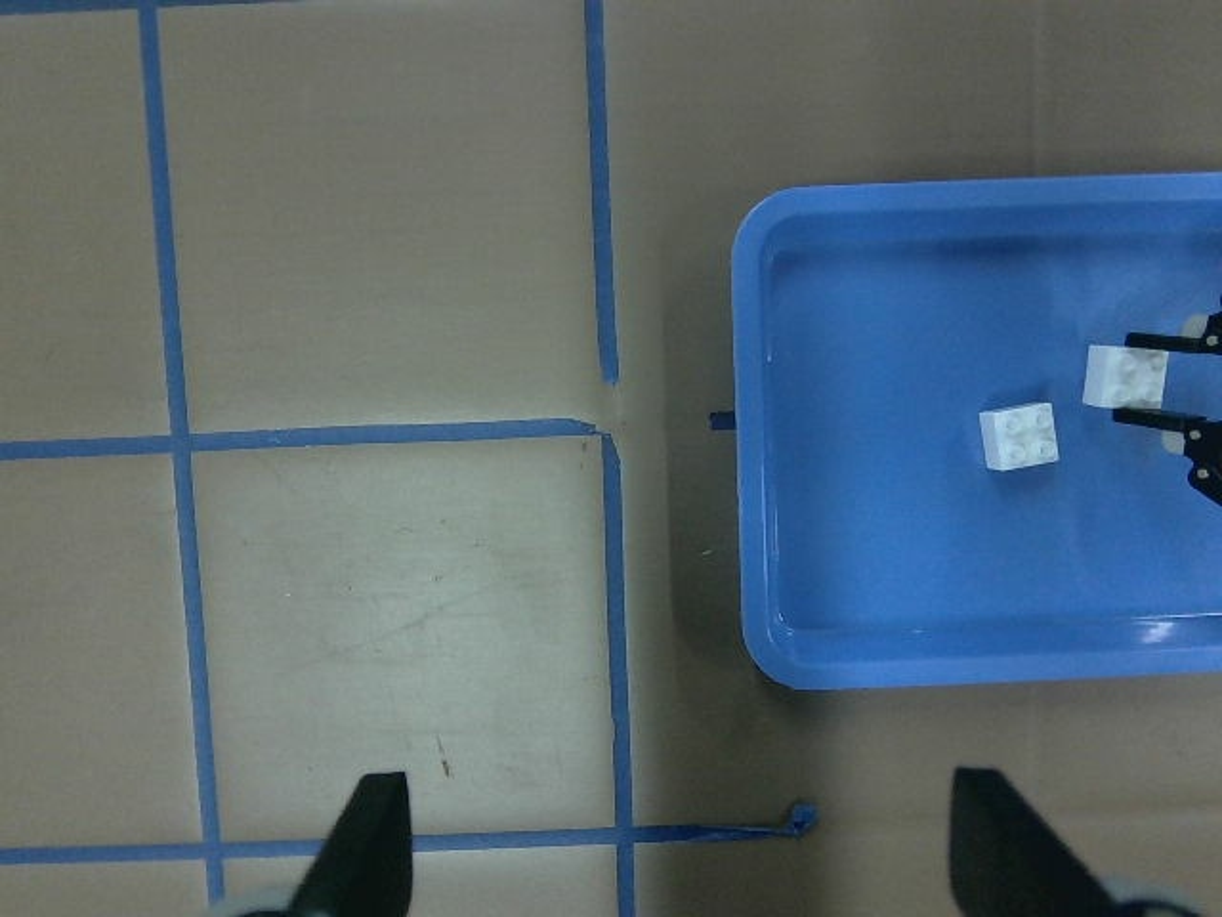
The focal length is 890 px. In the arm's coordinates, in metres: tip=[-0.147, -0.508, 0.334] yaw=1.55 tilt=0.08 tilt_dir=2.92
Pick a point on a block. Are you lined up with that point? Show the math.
Block: at (1020, 434)
Going straight down, the gripper lands at: (634, 540)
Error right in the picture ≈ 0.207 m
Error up in the picture ≈ 0.057 m
Picture right, in the arm's axes = (cos(yaw), sin(yaw)) = (cos(1.55), sin(1.55)) = (0.021, 1.000)
Picture up, in the arm's axes = (-sin(yaw), cos(yaw)) = (-1.000, 0.021)
Move = error right × picture right + error up × picture up = 0.207 × (0.021, 1.000) + 0.057 × (-1.000, 0.021) = (-0.053, 0.208) m
Target = tip + move = (-0.147, -0.508) + (-0.053, 0.208) = (-0.200, -0.300) m
Distance to move = √((-0.053)² + 0.208²) = 0.215 m
Lined up (within 0.02 m)? 0.215 ≥ 0.02, so no
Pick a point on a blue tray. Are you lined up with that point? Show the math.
Blue tray: at (902, 310)
Going straight down, the gripper lands at: (634, 540)
Error right in the picture ≈ 0.149 m
Error up in the picture ≈ 0.127 m
Picture right, in the arm's axes = (cos(yaw), sin(yaw)) = (cos(1.55), sin(1.55)) = (0.021, 1.000)
Picture up, in the arm's axes = (-sin(yaw), cos(yaw)) = (-1.000, 0.021)
Move = error right × picture right + error up × picture up = 0.149 × (0.021, 1.000) + 0.127 × (-1.000, 0.021) = (-0.124, 0.152) m
Target = tip + move = (-0.147, -0.508) + (-0.124, 0.152) = (-0.271, -0.356) m
Distance to move = √((-0.124)² + 0.152²) = 0.196 m
Lined up (within 0.02 m)? 0.196 ≥ 0.02, so no
